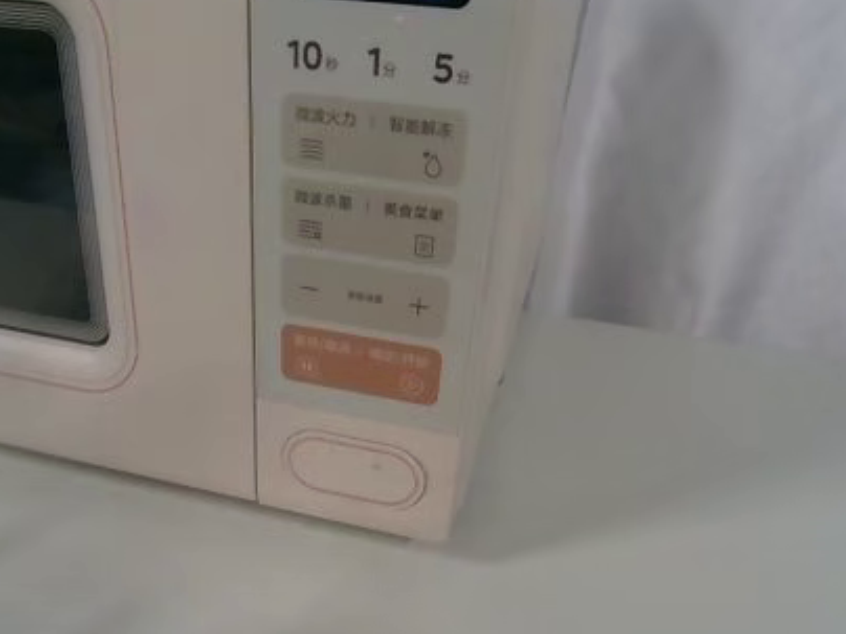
How far does the camera sit from the wide cream oval button? 31.9 cm
I'm curious how long the wide cream oval button is. 5.7 cm
